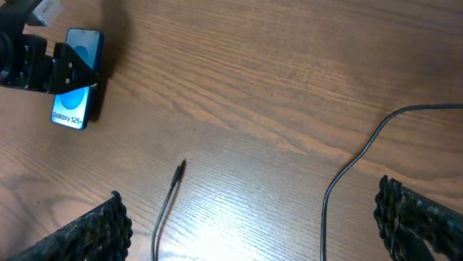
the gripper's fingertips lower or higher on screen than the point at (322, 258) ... higher
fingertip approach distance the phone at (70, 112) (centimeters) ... 28.5
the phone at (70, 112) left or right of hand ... left
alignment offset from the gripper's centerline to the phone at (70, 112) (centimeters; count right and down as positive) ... -27.4, 8.0
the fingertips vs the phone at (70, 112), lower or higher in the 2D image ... lower
